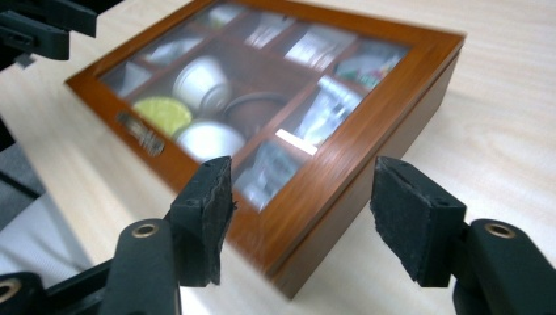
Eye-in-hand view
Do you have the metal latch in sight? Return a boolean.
true
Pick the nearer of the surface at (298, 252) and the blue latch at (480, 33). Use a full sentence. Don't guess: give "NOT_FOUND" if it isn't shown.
NOT_FOUND
